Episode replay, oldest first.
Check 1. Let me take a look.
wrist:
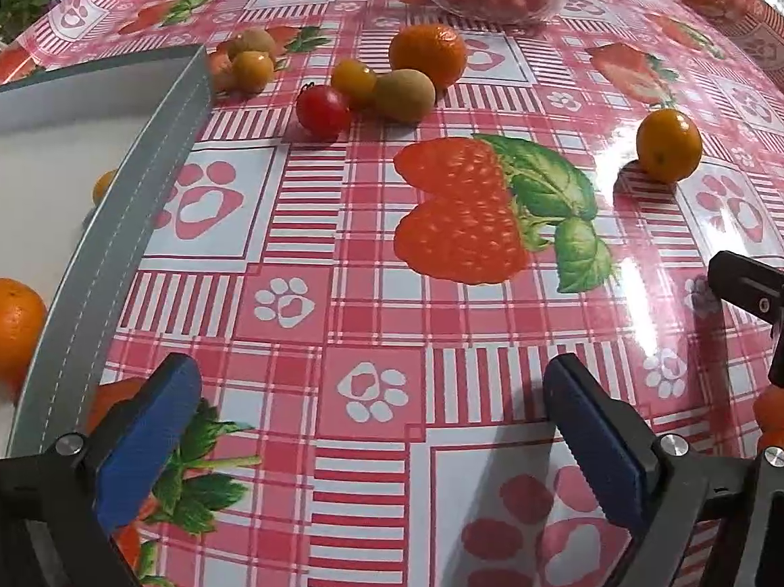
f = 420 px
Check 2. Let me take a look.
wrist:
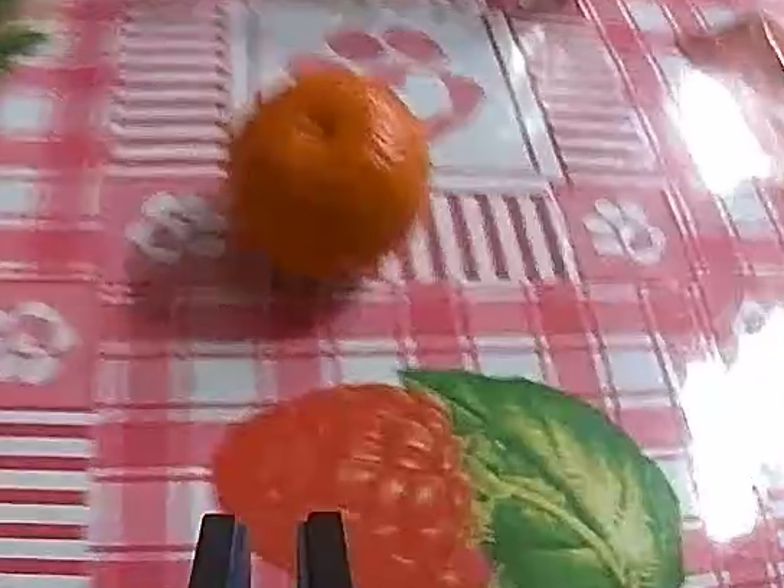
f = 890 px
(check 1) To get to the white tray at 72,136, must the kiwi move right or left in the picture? Left
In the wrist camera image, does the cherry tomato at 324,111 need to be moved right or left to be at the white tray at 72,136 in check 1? Left
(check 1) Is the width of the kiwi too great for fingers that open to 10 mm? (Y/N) Y
